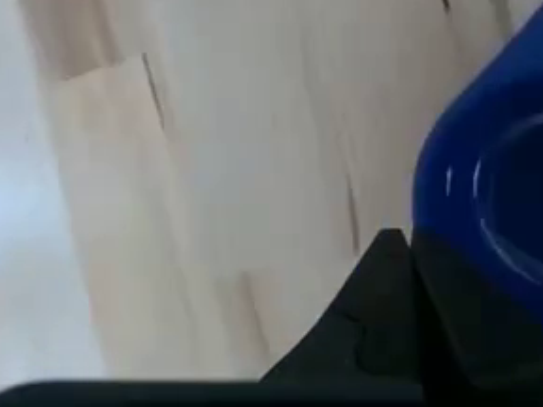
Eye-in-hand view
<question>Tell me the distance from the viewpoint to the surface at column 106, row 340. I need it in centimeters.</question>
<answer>around 18.9 centimeters</answer>
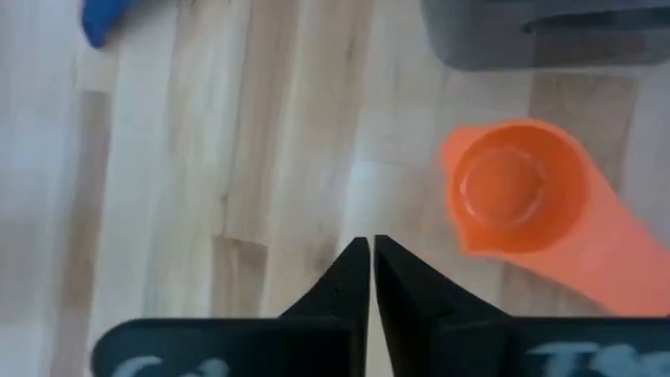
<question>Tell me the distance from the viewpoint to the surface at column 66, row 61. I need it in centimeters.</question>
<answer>around 24.5 centimeters</answer>
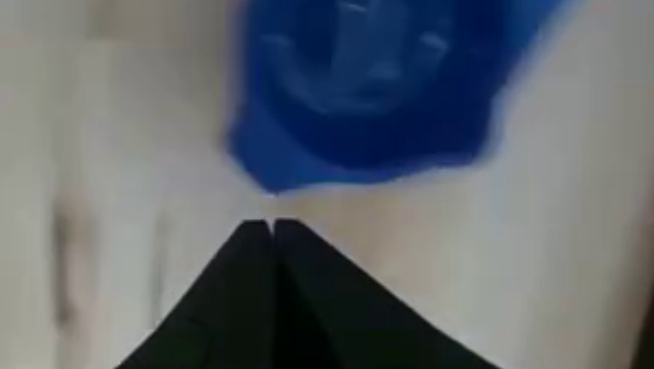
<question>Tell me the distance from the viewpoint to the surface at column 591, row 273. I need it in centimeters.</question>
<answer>around 19.4 centimeters</answer>
